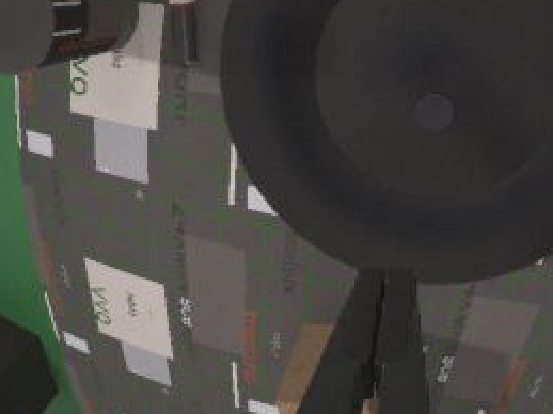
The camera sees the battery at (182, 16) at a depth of 23.6 cm.
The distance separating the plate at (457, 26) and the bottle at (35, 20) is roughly 20.3 cm.
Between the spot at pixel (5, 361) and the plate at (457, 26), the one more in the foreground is the plate at (457, 26).
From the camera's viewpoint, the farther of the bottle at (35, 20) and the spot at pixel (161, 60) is the spot at pixel (161, 60).
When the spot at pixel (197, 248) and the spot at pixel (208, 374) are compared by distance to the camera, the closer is the spot at pixel (197, 248).
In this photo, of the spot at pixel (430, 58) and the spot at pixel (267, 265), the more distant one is the spot at pixel (267, 265).
